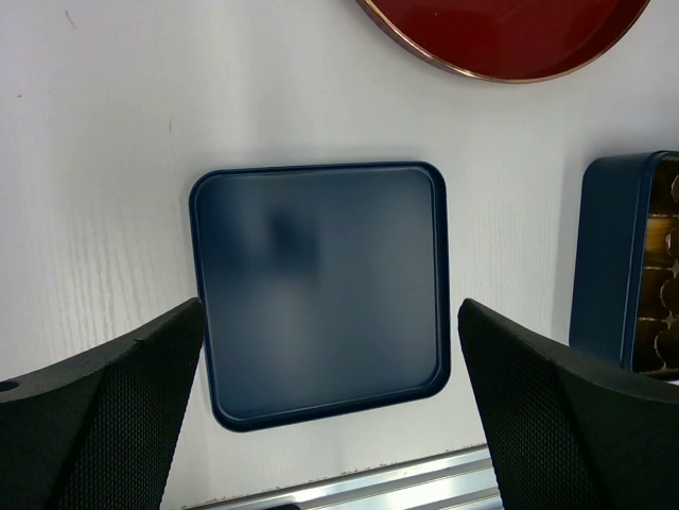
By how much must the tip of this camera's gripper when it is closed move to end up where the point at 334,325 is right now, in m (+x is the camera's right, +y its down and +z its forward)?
(-0.001, 0.033, 0.165)

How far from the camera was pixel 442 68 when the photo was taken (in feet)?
0.976

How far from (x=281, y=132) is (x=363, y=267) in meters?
0.113

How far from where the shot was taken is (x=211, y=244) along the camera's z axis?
28.4 cm

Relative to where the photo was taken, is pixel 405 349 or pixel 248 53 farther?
pixel 405 349

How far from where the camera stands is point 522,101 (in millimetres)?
333

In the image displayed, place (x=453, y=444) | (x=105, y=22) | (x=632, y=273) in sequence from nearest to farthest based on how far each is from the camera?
1. (x=105, y=22)
2. (x=632, y=273)
3. (x=453, y=444)

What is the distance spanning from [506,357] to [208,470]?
273mm

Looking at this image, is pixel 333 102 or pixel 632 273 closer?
pixel 333 102

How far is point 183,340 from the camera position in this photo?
0.422ft

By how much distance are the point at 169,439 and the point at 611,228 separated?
13.72 inches

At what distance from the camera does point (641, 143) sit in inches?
14.51

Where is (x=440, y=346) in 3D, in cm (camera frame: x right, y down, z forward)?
(8.2, 7.3, 33.9)

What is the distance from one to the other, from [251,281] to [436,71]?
20.7cm

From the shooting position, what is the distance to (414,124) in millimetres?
312

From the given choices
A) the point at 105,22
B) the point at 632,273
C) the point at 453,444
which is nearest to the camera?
the point at 105,22

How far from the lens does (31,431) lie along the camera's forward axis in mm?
65

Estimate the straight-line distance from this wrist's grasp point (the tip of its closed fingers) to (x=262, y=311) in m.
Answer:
0.160

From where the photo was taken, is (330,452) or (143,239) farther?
(330,452)

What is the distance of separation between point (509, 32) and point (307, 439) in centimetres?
35.1

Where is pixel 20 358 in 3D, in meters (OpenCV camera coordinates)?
(-0.204, 0.065, 0.263)

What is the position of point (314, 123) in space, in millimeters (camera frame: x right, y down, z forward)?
(-18, -94, 293)

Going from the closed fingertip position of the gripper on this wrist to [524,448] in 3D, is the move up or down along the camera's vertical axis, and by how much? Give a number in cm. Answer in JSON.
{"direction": "down", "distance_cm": 2.8}

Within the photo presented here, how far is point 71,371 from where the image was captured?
0.277 feet

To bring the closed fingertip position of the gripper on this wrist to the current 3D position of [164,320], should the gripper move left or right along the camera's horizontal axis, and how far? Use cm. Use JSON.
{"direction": "left", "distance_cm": 4.8}

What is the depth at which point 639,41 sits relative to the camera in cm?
35.5

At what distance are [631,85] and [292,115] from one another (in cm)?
30.0
